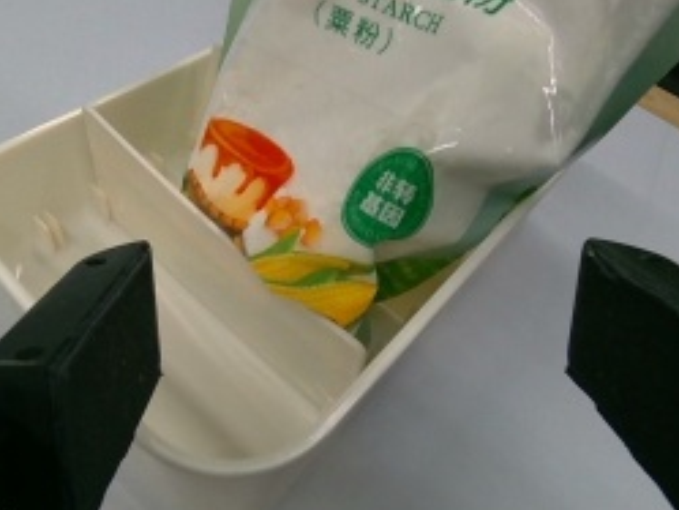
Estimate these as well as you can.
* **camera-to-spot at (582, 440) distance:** 23.3 centimetres.
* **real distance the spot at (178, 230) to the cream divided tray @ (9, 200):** 6.2 centimetres.
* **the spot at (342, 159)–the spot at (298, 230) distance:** 2.2 centimetres.
